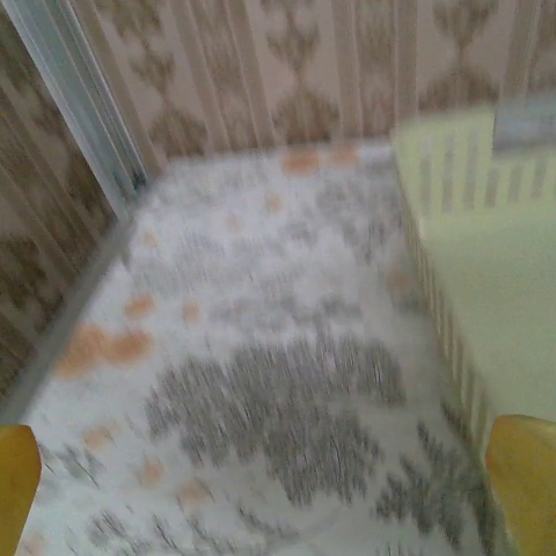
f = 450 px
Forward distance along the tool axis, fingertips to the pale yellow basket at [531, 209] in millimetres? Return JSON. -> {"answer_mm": 232}
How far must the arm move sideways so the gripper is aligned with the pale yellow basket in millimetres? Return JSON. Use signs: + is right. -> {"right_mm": 190}
